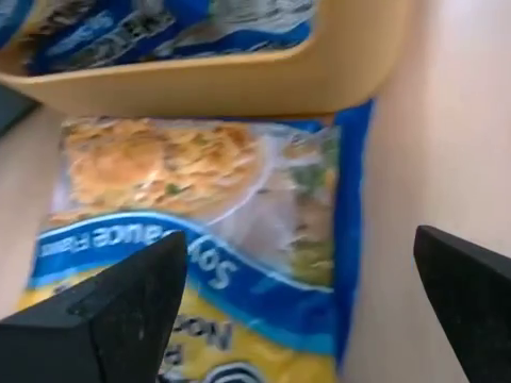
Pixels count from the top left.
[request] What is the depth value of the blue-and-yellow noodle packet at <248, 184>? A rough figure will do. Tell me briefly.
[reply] Somewhere near 5 in.
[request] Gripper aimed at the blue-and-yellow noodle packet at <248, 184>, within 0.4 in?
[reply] No
